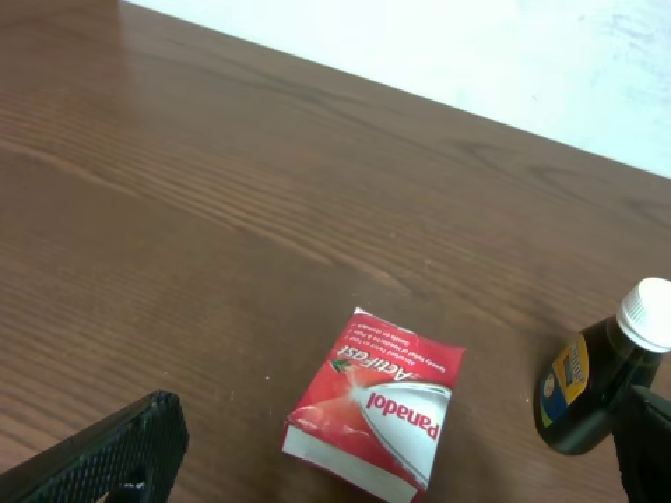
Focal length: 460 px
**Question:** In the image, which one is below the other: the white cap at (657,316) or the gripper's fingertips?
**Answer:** The gripper's fingertips.

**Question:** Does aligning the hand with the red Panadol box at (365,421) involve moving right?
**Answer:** No.

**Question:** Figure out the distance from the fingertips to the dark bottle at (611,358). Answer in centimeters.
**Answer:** Around 16.8 cm.

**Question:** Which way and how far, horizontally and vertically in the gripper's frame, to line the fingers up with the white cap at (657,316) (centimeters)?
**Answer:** Right 12.1 cm and down 4.3 cm.

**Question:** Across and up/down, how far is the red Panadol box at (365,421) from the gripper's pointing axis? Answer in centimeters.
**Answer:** Left 1.1 cm and down 9.6 cm.

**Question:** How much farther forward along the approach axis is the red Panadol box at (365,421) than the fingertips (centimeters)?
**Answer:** Around 8.9 cm.

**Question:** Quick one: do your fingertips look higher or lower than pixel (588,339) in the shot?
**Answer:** Lower.

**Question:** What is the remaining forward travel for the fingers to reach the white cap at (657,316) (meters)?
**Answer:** Around 0.099 m.

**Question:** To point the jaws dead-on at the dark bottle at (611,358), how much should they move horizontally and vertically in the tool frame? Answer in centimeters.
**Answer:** Right 10.9 cm and down 7.2 cm.

